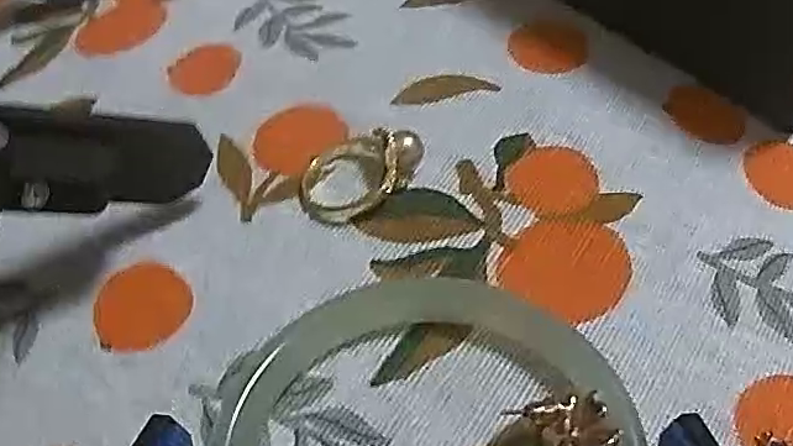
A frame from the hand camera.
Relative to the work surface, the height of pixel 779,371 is 0.0 cm.
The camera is 12.1 cm above the work surface.
